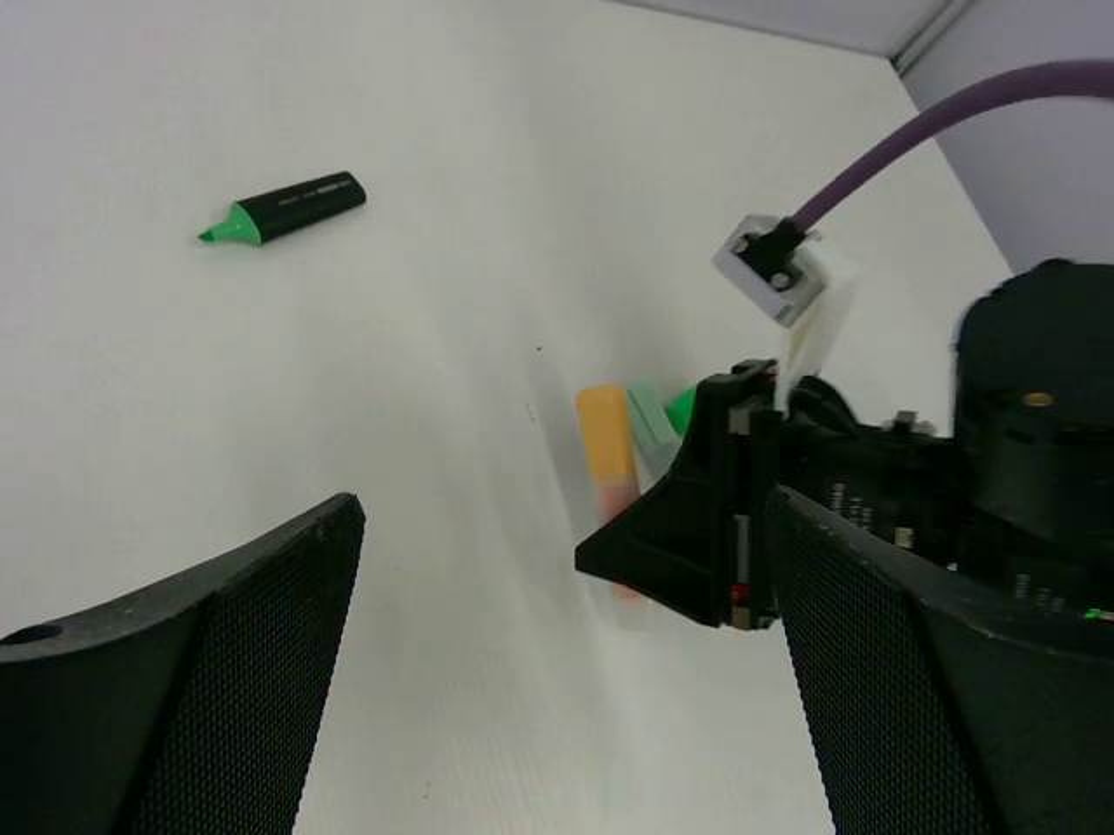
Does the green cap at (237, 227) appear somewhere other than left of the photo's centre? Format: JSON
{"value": "no"}
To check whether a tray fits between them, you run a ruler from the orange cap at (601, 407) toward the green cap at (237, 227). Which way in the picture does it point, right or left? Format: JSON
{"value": "left"}
